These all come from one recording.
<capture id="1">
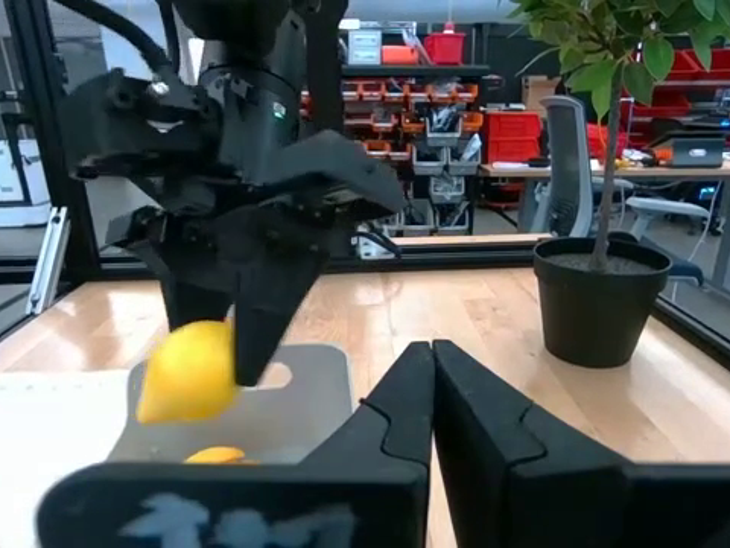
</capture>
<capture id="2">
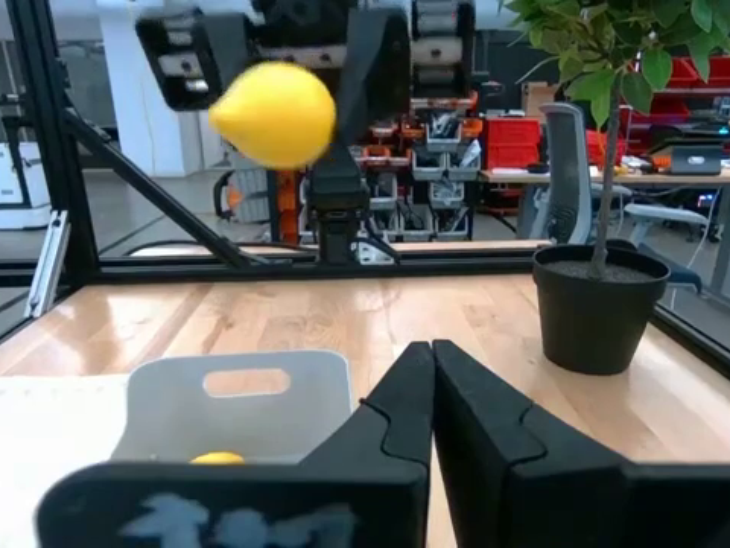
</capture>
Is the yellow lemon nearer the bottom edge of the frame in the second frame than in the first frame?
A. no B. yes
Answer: A.
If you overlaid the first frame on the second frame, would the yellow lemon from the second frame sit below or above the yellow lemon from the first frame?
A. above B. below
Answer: A.
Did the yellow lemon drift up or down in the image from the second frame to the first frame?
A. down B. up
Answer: A.
